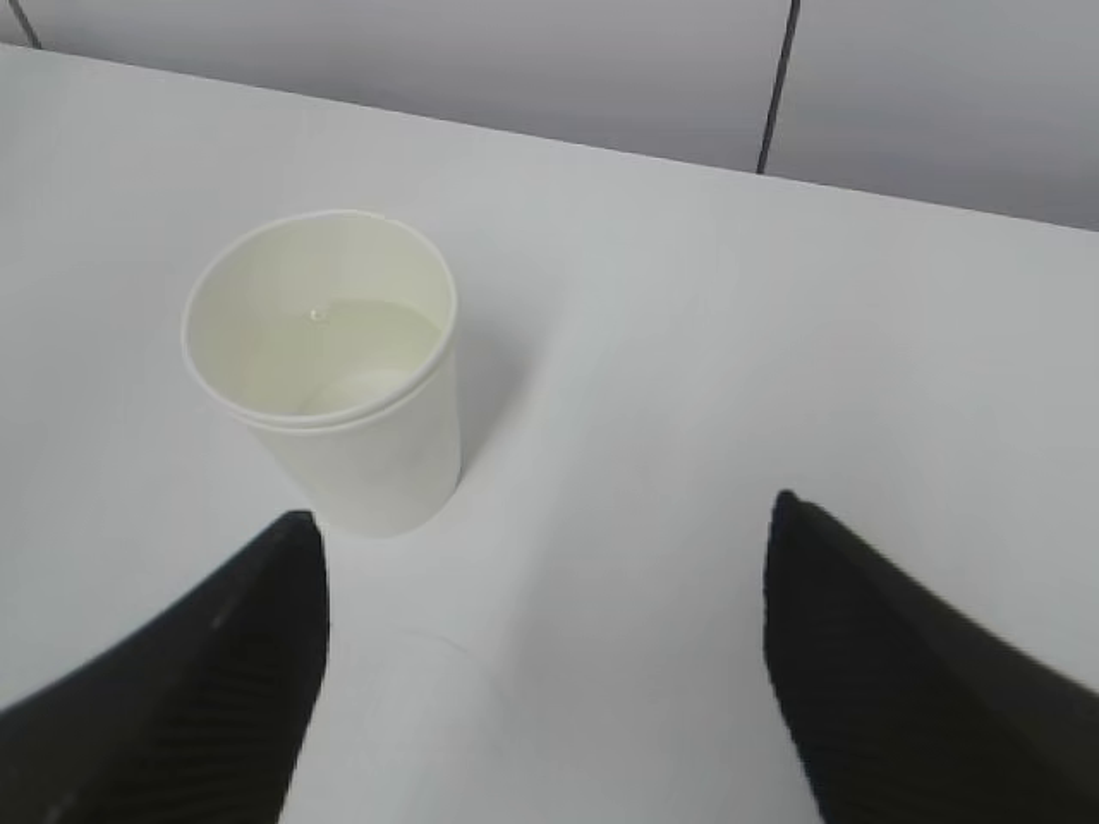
What is the true length of the cup, not its size in pixels? Use cm. Just the number.
9.9
Would the cup make it through a 20 cm-wide passage? Answer yes or no.
Yes
What distance separates the cup from the camera? Use cm. Just the number.
28.2
